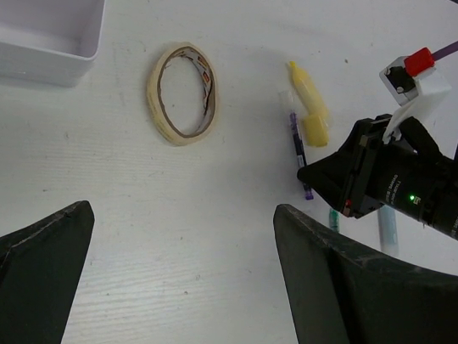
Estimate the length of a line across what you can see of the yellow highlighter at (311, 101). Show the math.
True span ≈ 9.9 cm
Edge pixels: (304, 71), (322, 146)
Apparent span = √((322 - 304)² + (146 - 71)²) = 77 px
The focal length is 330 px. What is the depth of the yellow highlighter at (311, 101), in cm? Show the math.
Depth = focal length · true span / apparent span = 330 · 9.9 / 77 = 42.4 cm
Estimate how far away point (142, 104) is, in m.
0.34
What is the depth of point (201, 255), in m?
0.35
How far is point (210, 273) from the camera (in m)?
0.35
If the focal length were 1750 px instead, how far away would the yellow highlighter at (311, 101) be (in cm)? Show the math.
Depth = focal length · true span / apparent span = 1750 · 9.9 / 77 = 225.0 cm
